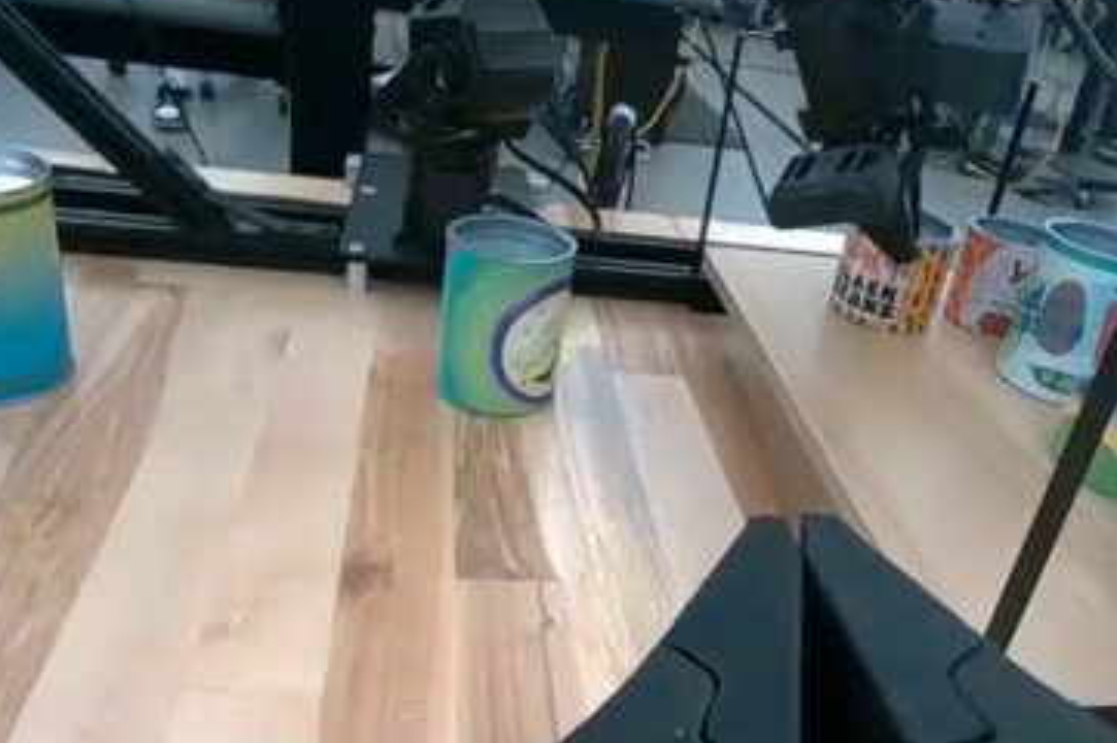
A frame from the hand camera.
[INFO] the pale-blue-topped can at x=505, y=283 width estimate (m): 0.061
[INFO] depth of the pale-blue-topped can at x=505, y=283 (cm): 48.0
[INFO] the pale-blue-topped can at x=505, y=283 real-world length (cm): 10.1
